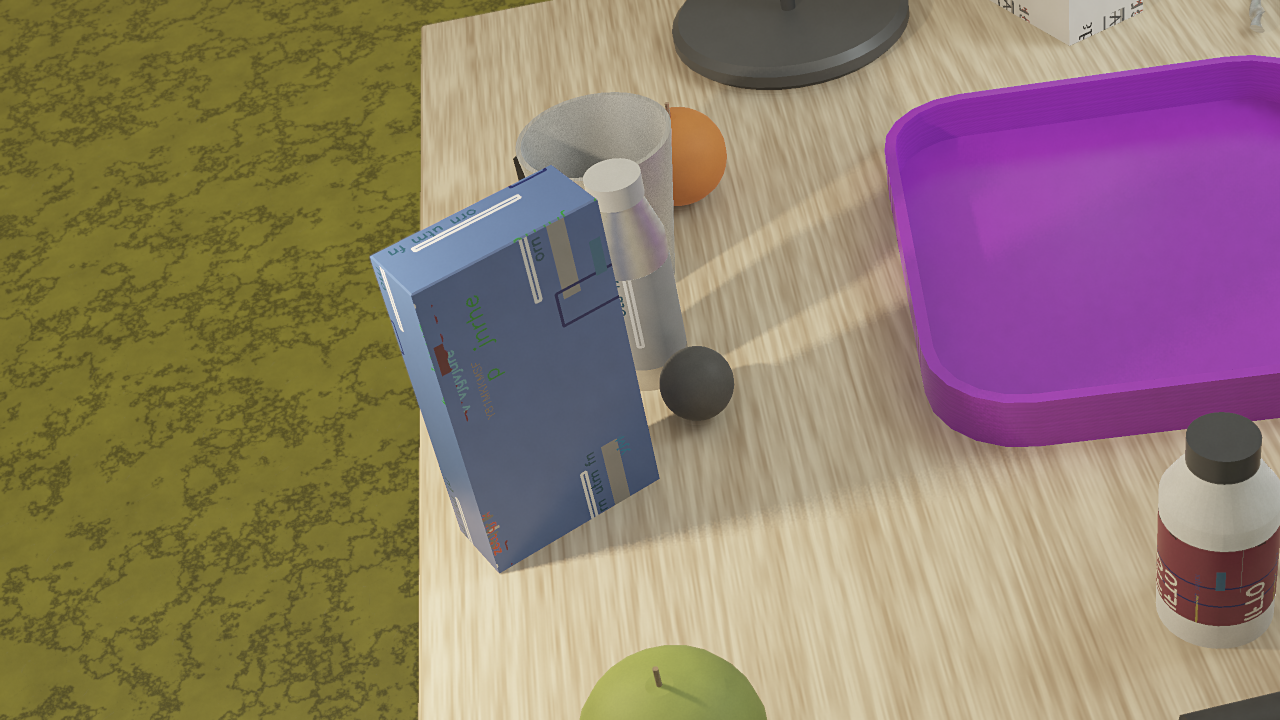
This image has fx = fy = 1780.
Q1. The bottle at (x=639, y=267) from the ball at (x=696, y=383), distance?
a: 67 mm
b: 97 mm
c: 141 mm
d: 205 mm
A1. a: 67 mm

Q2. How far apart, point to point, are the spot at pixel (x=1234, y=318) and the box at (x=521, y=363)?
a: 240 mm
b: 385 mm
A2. b: 385 mm

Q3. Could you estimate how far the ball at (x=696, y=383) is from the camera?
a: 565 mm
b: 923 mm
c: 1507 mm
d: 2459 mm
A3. b: 923 mm

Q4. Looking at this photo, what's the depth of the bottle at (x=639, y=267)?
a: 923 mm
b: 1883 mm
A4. a: 923 mm

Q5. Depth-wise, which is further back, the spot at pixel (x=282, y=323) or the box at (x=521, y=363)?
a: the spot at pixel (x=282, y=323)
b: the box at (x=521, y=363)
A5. a: the spot at pixel (x=282, y=323)

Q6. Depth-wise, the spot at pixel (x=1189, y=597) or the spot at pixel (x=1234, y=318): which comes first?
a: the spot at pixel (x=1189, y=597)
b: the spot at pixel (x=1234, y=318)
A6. a: the spot at pixel (x=1189, y=597)

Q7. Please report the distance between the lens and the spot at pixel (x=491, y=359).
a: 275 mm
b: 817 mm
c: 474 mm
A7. b: 817 mm

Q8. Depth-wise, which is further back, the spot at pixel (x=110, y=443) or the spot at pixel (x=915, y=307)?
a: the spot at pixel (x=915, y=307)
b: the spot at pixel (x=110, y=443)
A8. b: the spot at pixel (x=110, y=443)

